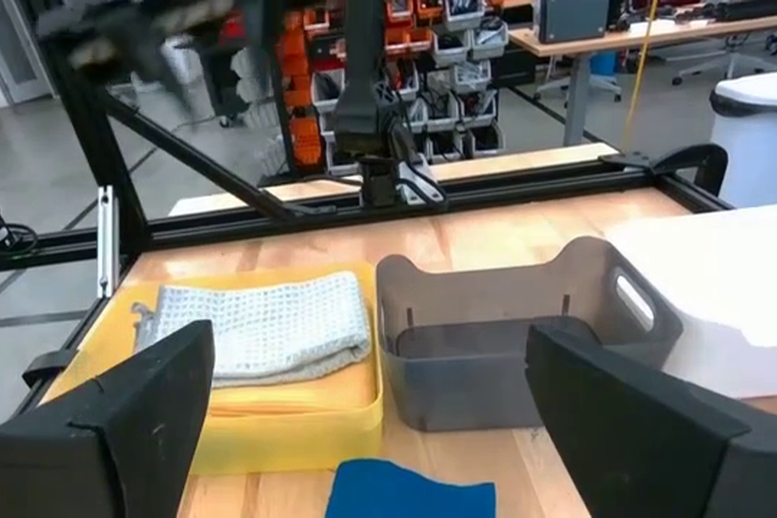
The distance between the lens and the blue sponge is 29.7 centimeters.
Aiming the end effector at the blue sponge requires, in the camera image, a move down.
